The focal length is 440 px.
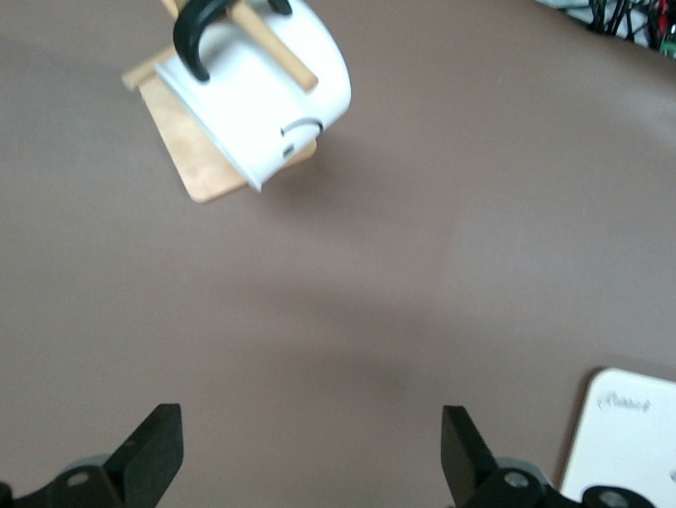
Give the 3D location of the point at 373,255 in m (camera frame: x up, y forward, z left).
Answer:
(-0.001, 0.560, -0.045)

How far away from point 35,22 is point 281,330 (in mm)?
435

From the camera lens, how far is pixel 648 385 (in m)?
0.640

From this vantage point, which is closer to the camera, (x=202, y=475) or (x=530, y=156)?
(x=202, y=475)

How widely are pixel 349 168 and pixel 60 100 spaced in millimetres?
333

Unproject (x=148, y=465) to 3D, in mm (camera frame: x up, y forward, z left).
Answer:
(-60, 122, 54)

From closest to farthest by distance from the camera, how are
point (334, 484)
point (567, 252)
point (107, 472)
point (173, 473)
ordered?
point (107, 472)
point (173, 473)
point (334, 484)
point (567, 252)

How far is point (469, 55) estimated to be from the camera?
568mm

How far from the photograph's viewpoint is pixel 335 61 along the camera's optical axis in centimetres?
25.4

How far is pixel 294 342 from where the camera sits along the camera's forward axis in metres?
0.547

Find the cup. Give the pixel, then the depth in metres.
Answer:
(263, 93), 0.244 metres

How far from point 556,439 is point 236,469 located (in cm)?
44.6

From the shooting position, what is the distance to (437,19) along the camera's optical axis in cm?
55.9

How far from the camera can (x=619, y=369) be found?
633 millimetres

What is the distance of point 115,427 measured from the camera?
51.5cm

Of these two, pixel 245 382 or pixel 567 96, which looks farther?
pixel 567 96

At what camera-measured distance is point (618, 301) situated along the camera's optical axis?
627 mm

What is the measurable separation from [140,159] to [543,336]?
1.870 ft
